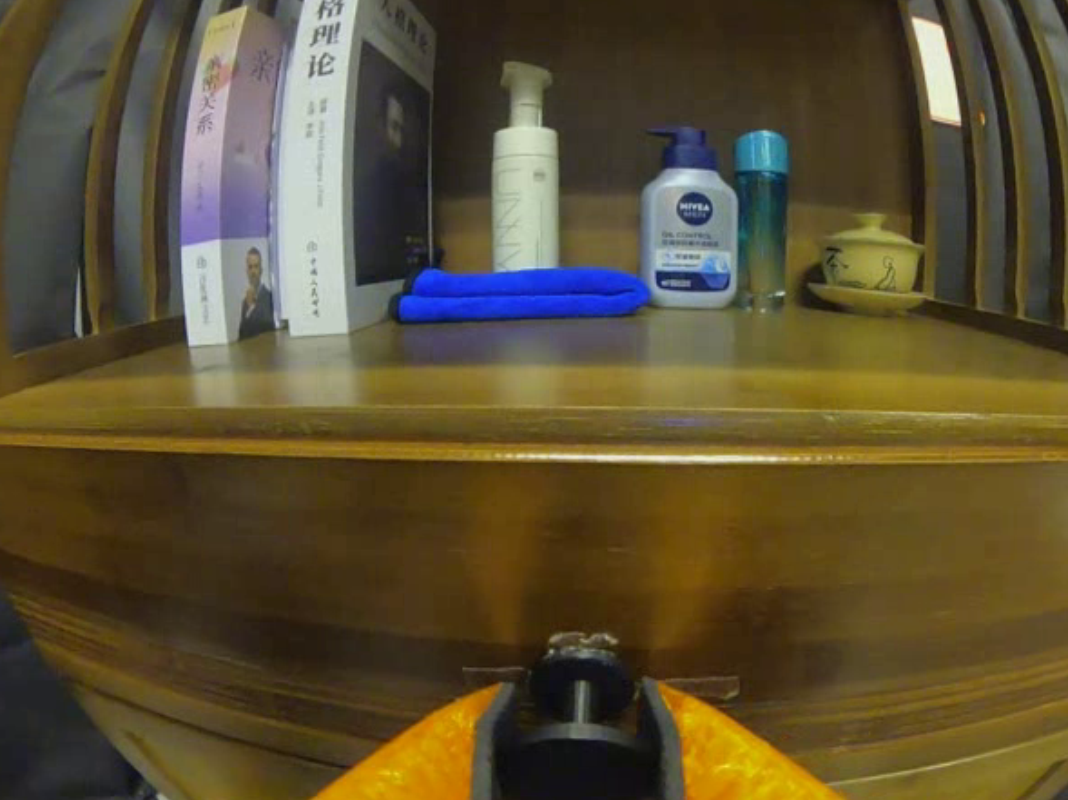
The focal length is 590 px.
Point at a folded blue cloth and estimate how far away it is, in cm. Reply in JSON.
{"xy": [521, 294], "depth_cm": 30.4}
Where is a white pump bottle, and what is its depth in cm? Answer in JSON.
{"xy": [524, 171], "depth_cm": 32.7}
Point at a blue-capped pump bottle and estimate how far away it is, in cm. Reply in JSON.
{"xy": [688, 225], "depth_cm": 33.6}
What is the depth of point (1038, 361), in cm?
21.9
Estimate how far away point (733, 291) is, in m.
0.363
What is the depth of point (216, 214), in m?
0.239
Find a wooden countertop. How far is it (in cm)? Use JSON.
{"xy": [615, 389], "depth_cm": 14.8}
